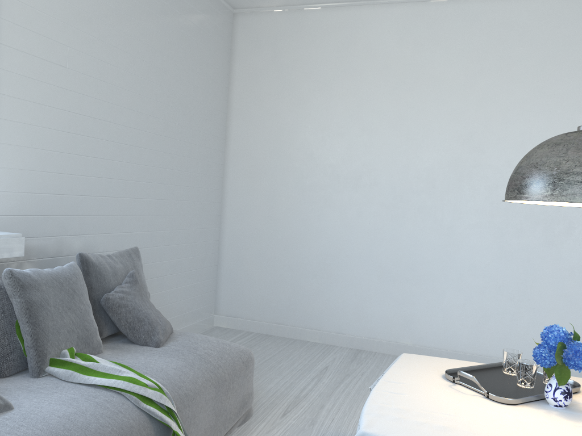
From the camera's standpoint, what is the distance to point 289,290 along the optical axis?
566 cm

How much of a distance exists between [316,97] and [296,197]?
1121 mm

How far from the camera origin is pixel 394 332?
529cm

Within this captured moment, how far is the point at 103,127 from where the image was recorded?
12.9 ft

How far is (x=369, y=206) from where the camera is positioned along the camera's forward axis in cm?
535

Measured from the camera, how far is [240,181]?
5826mm

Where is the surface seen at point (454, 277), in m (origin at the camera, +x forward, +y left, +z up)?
(5.08, -1.65, -0.51)

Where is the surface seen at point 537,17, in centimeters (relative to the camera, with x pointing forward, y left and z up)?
(478, -234, 199)

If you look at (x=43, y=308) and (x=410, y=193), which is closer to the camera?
(x=43, y=308)

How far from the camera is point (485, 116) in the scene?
495 cm

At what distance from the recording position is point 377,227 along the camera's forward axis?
5325mm

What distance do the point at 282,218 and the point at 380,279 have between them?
1.28 metres

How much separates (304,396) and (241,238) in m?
2.33

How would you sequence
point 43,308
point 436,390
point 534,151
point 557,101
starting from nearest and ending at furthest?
point 534,151 → point 436,390 → point 43,308 → point 557,101

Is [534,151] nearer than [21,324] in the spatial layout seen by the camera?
Yes

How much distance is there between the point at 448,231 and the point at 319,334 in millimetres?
1766

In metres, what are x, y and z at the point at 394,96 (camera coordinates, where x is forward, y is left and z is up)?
(5.24, -1.08, 1.36)

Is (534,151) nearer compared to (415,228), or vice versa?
(534,151)

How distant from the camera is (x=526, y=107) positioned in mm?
4831

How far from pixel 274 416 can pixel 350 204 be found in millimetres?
2547

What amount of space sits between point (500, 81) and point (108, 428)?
4.53 meters

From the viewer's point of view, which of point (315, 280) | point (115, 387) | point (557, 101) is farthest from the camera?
point (315, 280)

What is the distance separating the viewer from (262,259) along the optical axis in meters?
5.76
